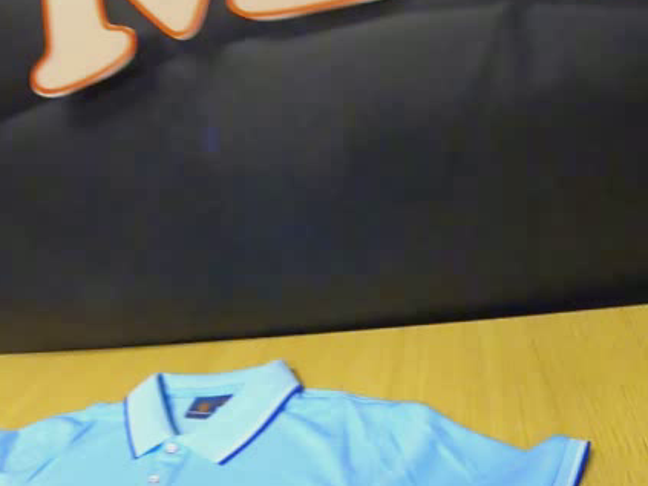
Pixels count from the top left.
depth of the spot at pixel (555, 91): 14.8 in
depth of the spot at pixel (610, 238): 16.7 in
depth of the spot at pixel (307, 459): 12.6 in
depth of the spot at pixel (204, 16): 15.3 in
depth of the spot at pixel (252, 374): 17.3 in
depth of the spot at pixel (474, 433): 12.4 in
